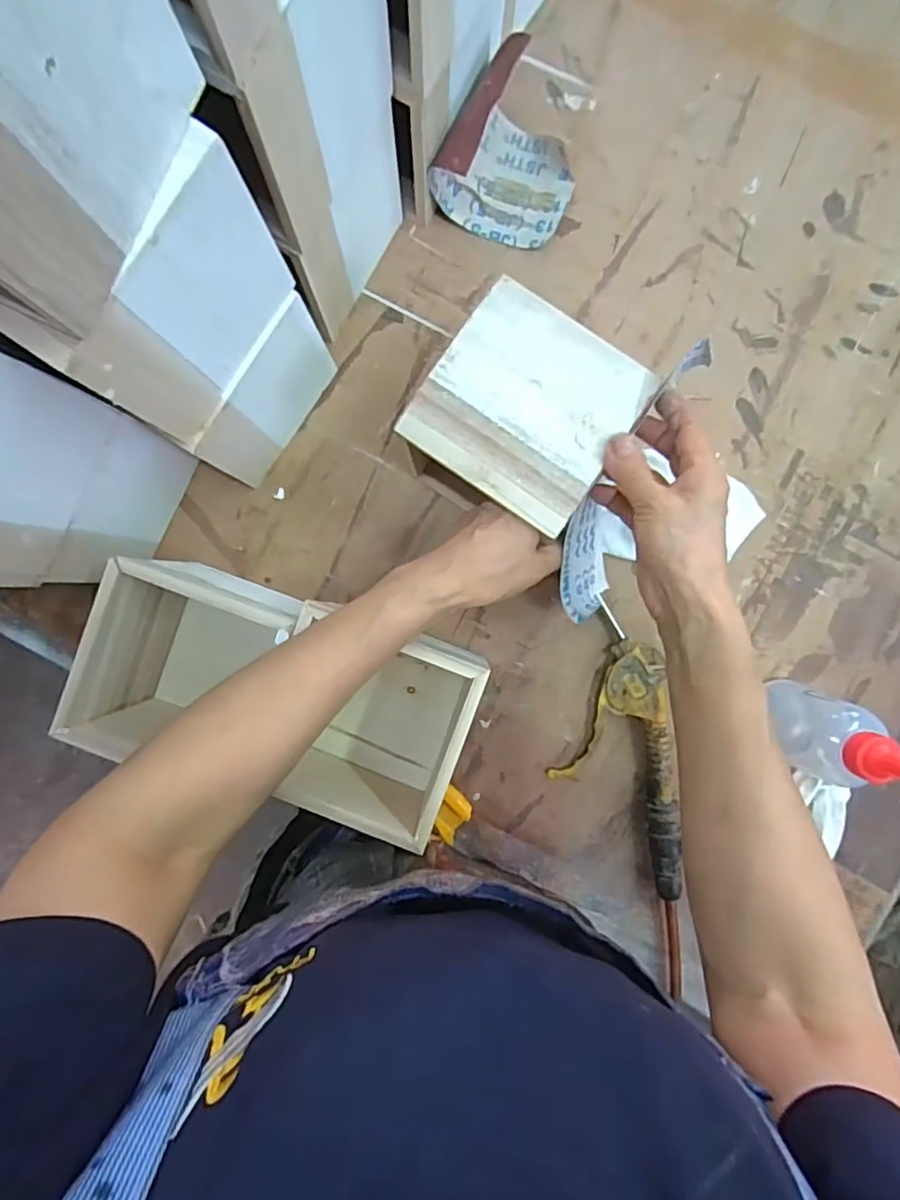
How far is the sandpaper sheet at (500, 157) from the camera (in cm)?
44.4
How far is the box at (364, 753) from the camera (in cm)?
42.8
